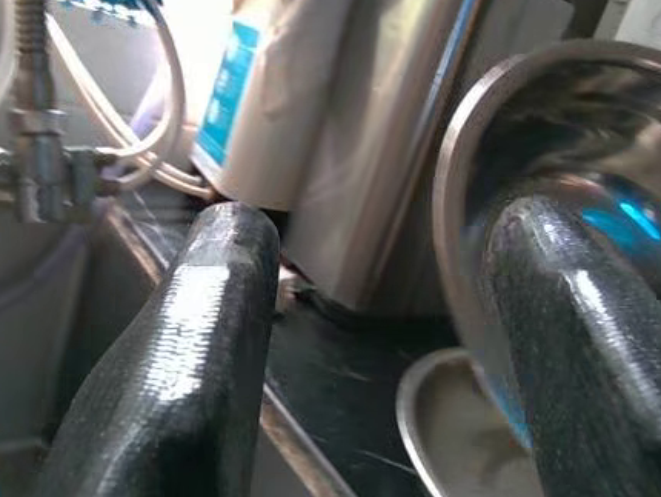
Question: What distance is point (474, 426) from the camera at? Answer in centimeters. A rough figure will do.
Answer: 29 centimeters

Question: Is it point (225, 220) or point (634, 77) that's farther from the camera?
Answer: point (634, 77)

Question: Is point (457, 71) more distant from the camera than 20 centimeters?
Answer: yes

